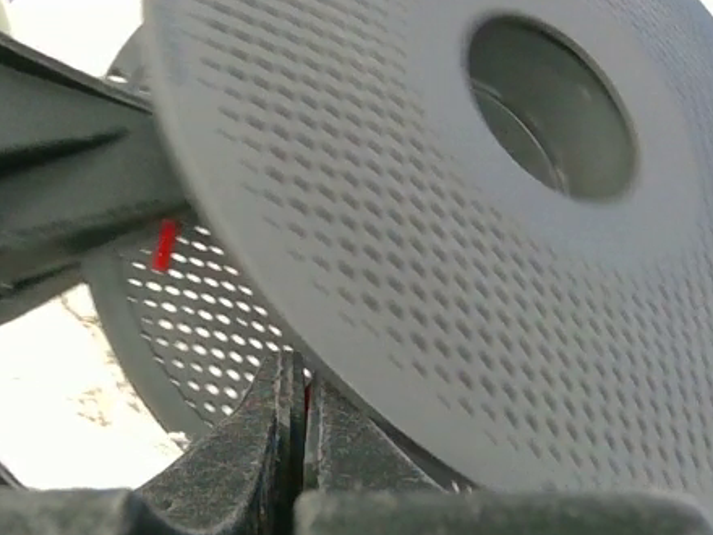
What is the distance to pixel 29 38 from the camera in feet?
1.750

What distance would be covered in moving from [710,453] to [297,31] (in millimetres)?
116

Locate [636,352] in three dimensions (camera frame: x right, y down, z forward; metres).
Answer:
(0.056, 0.017, 0.143)

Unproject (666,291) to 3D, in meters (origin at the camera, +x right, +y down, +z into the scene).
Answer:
(0.068, 0.005, 0.155)

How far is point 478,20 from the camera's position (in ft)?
0.519

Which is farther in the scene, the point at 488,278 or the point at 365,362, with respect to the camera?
the point at 488,278

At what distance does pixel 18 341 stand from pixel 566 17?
368 millimetres

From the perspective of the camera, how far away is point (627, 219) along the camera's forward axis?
158mm

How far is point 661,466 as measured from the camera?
0.134 metres

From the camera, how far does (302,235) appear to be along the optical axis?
0.115 m

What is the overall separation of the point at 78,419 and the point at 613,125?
32.5cm

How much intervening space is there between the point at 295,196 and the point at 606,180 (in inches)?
3.42

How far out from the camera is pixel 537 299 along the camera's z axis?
5.31 inches

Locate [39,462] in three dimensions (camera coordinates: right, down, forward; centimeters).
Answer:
(-17.5, 10.8, 37.9)

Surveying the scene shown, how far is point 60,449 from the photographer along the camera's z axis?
379 mm

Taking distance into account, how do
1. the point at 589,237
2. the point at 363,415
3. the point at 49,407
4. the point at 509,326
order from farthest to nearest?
the point at 49,407 > the point at 589,237 > the point at 509,326 > the point at 363,415

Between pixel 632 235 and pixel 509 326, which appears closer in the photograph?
pixel 509 326

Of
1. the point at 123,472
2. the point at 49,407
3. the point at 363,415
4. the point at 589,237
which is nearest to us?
the point at 363,415

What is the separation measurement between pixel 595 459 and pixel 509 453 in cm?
2.0

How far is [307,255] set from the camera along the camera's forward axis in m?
0.113

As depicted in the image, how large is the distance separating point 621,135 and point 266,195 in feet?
0.329

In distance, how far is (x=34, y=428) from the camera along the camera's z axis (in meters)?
0.388
